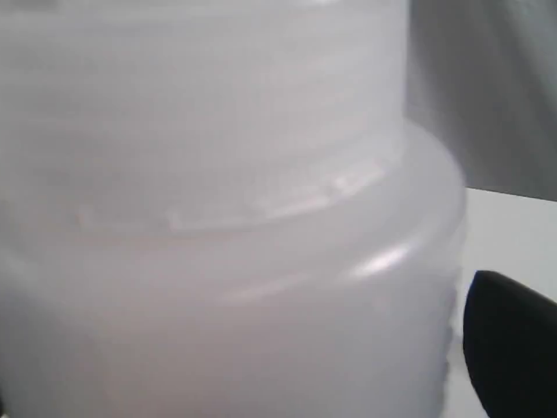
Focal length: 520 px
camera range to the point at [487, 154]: 61.9 cm.
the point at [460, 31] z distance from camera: 61.2 cm.
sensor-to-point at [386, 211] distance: 37.6 cm.
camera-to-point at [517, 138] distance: 60.4 cm.
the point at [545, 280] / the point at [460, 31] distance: 39.1 cm.
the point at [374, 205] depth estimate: 38.3 cm.
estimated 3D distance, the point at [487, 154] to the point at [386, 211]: 30.1 cm.
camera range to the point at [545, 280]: 31.2 cm.
